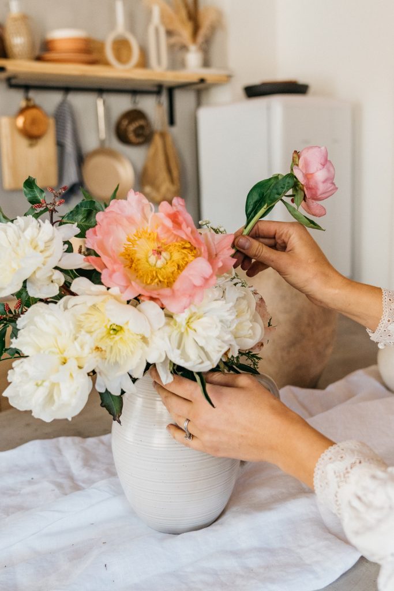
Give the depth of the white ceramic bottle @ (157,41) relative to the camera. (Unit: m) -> Close to 3.790 m.
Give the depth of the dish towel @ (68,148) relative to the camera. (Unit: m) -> Close to 3.553 m.
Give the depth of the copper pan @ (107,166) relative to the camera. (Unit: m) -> Close to 3.751 m.
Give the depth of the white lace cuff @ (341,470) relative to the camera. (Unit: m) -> Close to 1.458 m.
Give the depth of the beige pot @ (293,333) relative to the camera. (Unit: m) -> Close to 1.980 m.
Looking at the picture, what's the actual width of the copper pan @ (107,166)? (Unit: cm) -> 19.6 cm wide.
